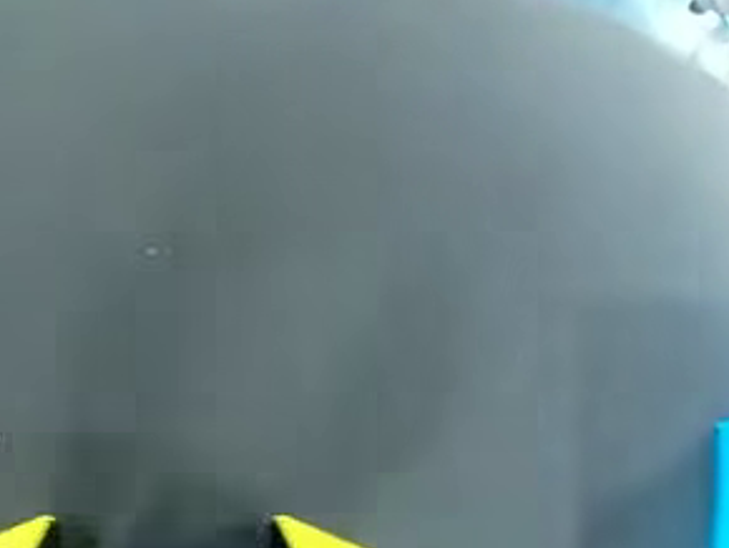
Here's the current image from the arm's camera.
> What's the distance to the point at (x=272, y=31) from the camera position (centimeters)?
14.3 centimeters
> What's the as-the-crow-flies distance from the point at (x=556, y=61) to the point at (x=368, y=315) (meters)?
0.136 meters
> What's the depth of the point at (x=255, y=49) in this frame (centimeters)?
13.8 centimeters
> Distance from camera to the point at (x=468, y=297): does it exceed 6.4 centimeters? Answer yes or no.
yes
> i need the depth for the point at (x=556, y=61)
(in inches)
7.4 inches
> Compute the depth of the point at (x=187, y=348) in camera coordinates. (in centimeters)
10.7 centimeters
